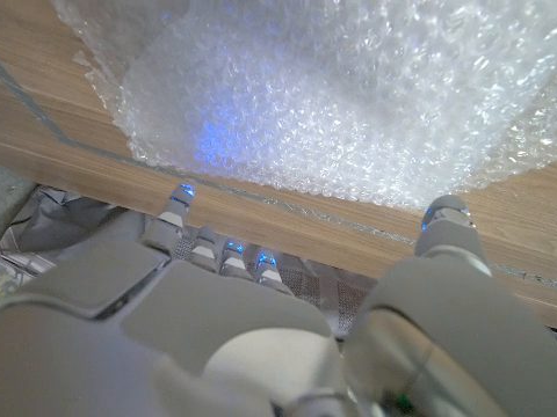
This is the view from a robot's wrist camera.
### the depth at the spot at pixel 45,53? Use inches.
7.4in

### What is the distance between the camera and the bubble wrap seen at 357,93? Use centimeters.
14.5cm

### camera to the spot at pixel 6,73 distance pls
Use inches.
8.6in

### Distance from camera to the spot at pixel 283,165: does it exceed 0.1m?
yes

